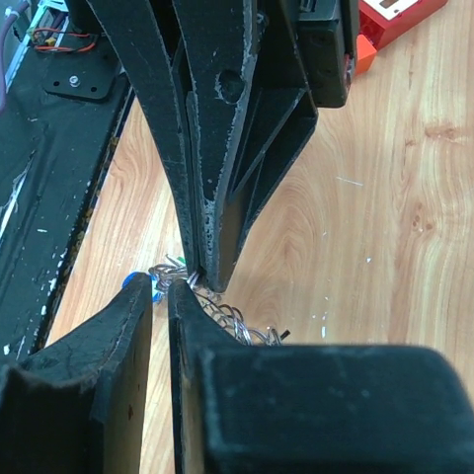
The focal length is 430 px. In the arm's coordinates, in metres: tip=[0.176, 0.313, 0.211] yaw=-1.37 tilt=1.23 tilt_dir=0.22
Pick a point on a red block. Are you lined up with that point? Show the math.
Red block: at (385, 19)
Where the gripper would land if lowered straight down: (184, 344)
Error right in the image ≈ 0.187 m
Error up in the image ≈ 0.279 m
Image right, in the arm's axes = (cos(yaw), sin(yaw)) = (cos(-1.37), sin(-1.37)) = (0.199, -0.980)
Image up, in the arm's axes = (-sin(yaw), cos(yaw)) = (0.980, 0.199)
Move = error right × image right + error up × image up = 0.187 × (0.199, -0.980) + 0.279 × (0.980, 0.199) = (0.311, -0.128) m
Goal = tip + move = (0.176, 0.313) + (0.311, -0.128) = (0.487, 0.185) m
Distance to move = √(0.311² + (-0.128)²) = 0.336 m
Lined up (within 0.02 m)? 0.336 ≥ 0.02, so no
